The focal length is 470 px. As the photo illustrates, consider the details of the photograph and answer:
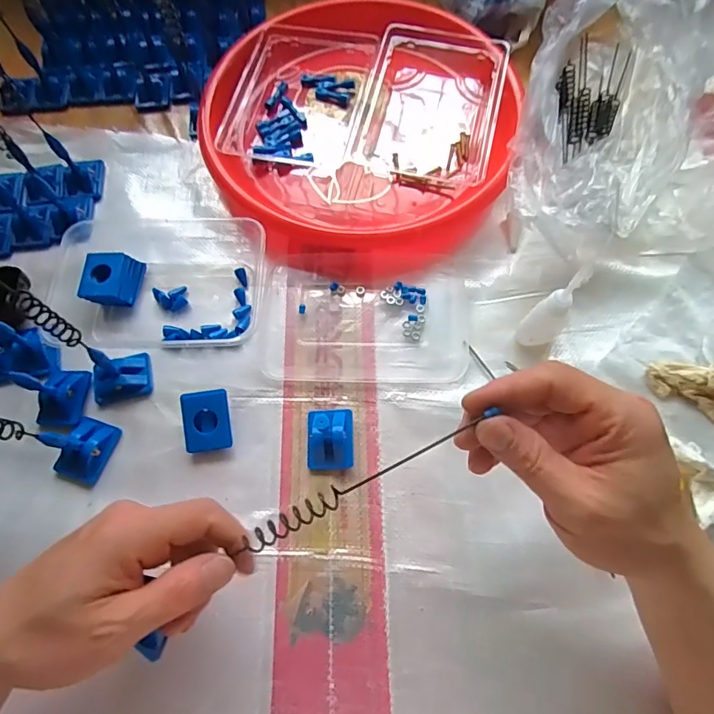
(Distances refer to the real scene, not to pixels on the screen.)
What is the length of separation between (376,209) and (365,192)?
0.02 m

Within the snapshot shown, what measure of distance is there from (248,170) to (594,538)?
0.42m

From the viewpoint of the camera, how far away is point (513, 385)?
0.747 ft

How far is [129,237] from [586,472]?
423 millimetres

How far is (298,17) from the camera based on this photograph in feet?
1.58

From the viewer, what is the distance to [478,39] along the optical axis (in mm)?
468

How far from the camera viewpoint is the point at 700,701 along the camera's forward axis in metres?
0.24

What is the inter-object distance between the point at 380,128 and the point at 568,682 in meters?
0.48

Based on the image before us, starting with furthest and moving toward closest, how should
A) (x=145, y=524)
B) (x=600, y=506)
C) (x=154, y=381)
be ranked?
(x=154, y=381) > (x=145, y=524) > (x=600, y=506)

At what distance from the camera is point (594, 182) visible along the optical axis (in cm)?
37.7

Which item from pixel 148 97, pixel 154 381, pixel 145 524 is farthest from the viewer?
pixel 148 97

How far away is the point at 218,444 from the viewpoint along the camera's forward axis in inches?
13.84

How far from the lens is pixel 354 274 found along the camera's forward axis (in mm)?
417

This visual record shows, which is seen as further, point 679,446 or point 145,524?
point 679,446

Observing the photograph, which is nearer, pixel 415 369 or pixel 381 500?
pixel 381 500

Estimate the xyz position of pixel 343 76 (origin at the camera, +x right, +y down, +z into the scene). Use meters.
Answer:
(-0.015, -0.299, 0.500)

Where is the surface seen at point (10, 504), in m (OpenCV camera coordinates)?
(-0.255, 0.108, 0.345)

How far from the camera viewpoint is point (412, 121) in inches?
20.47

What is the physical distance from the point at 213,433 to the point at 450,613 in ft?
0.68

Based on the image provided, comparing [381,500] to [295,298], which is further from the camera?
[295,298]

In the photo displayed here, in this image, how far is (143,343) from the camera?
1.289 feet

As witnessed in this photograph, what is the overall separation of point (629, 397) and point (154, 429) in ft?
1.07

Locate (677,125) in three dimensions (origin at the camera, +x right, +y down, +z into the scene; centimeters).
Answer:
(27.8, -20.0, 40.7)
